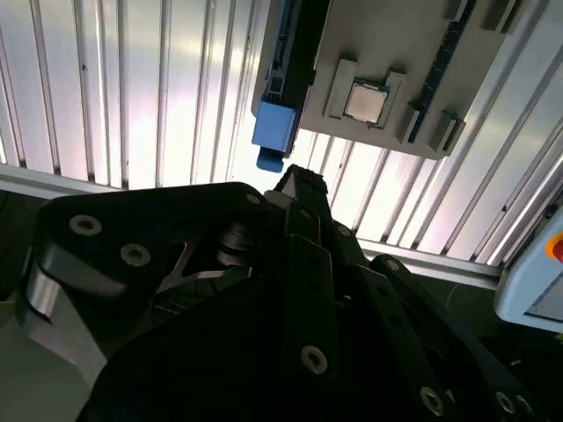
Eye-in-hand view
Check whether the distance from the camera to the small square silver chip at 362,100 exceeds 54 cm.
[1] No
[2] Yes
1
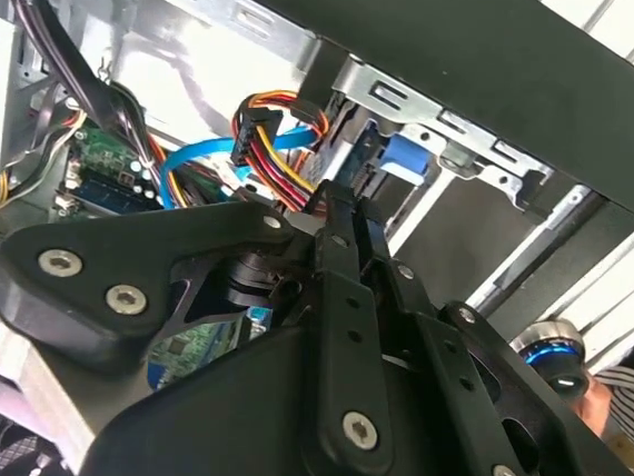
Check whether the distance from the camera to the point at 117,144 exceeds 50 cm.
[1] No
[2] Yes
1
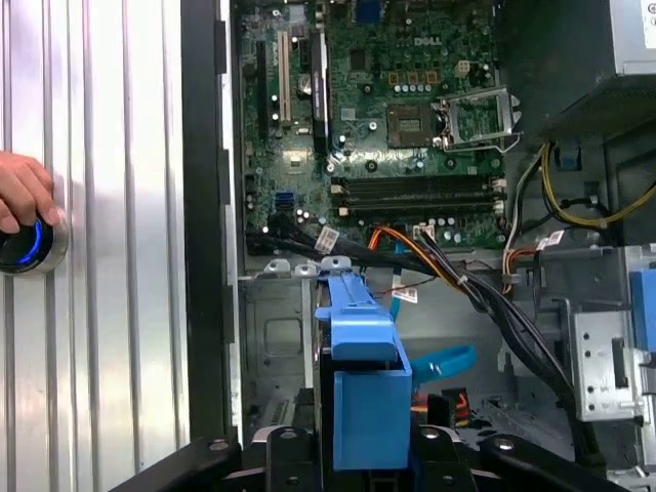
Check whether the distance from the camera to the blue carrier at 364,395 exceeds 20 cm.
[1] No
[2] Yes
1
